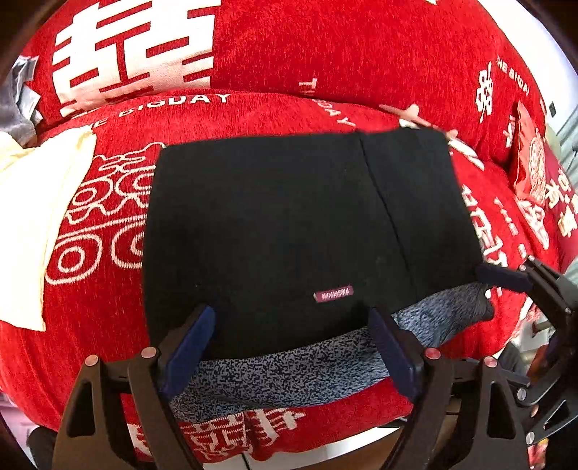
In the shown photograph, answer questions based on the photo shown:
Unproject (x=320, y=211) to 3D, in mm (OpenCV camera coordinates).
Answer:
(19, -22, 141)

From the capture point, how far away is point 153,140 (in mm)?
222

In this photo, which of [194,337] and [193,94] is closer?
[194,337]

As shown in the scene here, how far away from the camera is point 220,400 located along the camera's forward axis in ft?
0.290

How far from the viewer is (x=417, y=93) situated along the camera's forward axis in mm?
345

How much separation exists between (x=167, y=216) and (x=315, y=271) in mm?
100

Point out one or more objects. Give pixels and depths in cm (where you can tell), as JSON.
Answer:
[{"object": "red packet", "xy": [529, 163]}, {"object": "black pants", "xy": [289, 224], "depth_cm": 13.4}, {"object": "red sofa seat", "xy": [94, 325]}, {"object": "cream cloth", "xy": [33, 217]}, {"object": "small maroon label", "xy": [333, 294], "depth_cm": 12.1}]

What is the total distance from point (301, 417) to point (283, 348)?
0.098 metres

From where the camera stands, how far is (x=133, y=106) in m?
0.245

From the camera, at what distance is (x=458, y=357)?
0.570 ft

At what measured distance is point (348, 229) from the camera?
0.455 feet

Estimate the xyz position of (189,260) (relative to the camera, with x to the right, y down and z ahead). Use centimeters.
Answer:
(-5.9, 0.8, 11.9)

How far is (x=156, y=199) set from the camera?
0.134 meters

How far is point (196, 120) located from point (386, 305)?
332 millimetres

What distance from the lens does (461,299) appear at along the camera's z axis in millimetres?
124

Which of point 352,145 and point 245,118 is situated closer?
point 352,145

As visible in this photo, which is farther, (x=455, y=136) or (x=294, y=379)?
(x=455, y=136)
